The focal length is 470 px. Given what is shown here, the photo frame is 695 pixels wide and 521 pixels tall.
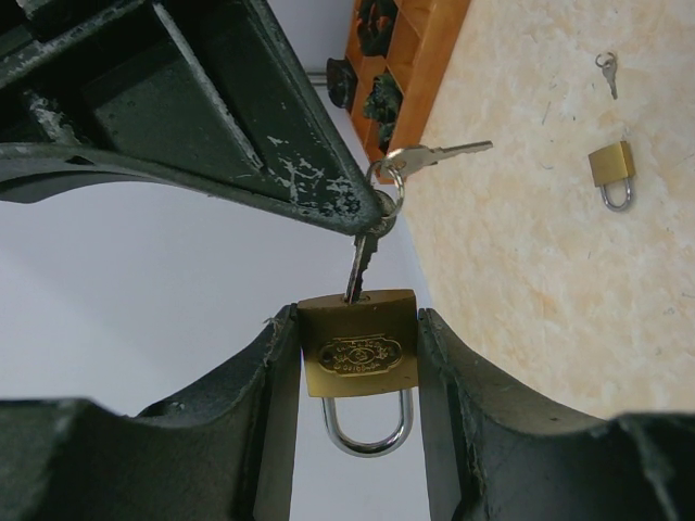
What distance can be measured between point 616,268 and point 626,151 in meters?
0.11

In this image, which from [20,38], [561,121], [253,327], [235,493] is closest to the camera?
[235,493]

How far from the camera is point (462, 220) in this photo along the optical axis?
65.7 cm

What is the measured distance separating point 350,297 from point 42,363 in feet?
2.17

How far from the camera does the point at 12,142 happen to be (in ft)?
0.38

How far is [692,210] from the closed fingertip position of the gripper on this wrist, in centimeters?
33.1

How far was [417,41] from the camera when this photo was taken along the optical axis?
68.8 centimetres

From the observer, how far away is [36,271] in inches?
27.12

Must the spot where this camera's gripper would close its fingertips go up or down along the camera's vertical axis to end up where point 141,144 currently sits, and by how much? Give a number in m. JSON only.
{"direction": "up", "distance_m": 0.051}

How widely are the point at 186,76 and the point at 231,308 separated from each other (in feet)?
2.08

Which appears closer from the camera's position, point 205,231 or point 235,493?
point 235,493

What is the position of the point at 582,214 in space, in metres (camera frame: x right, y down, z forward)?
(0.229, -0.045, 0.449)

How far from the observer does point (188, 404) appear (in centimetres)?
7.6

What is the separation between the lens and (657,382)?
1.294ft

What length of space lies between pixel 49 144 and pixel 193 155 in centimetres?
3.4

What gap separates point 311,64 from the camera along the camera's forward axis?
929mm

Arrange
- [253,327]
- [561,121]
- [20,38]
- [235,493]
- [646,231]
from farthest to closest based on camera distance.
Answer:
[253,327]
[561,121]
[646,231]
[20,38]
[235,493]

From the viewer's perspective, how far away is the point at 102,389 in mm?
646

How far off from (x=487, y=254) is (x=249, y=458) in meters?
0.58

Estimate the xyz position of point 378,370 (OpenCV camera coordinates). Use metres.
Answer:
(0.009, 0.033, 0.141)

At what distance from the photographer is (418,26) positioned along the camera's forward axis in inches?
24.63

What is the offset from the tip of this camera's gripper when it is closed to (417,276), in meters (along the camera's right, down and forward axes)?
(0.118, 0.008, 0.670)

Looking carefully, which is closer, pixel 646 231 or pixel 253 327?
pixel 646 231

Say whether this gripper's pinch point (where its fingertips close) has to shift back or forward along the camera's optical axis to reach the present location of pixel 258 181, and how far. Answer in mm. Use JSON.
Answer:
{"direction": "back", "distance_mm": 20}

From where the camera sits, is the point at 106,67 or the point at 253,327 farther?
the point at 253,327

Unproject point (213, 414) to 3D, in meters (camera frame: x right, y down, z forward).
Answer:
(-0.019, 0.022, 0.069)

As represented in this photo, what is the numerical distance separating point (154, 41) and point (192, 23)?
1.1cm
